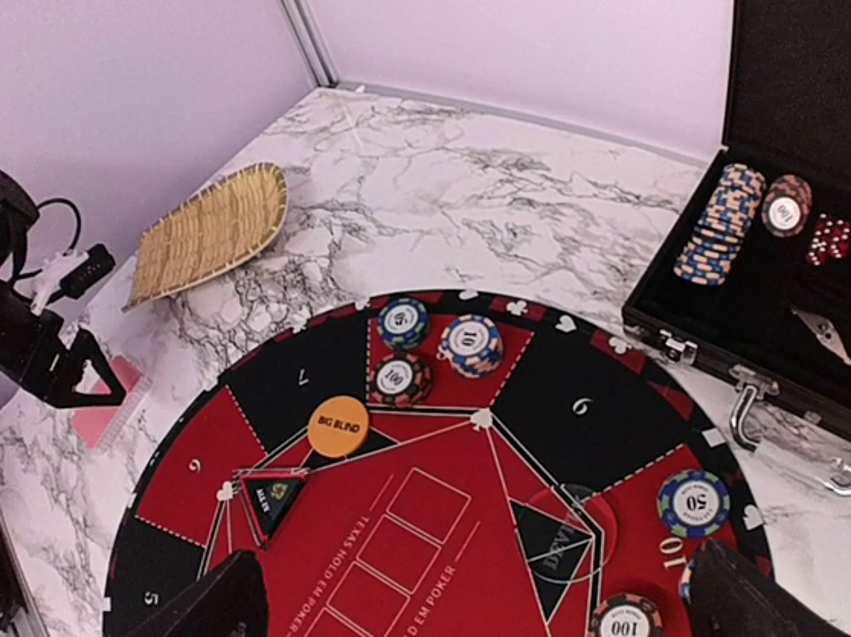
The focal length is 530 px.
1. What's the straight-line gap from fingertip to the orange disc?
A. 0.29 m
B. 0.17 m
A
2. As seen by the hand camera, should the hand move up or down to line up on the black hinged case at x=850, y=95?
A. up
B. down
A
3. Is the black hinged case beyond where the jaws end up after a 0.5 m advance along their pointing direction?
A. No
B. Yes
A
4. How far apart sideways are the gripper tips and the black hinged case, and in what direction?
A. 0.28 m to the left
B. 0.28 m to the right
B
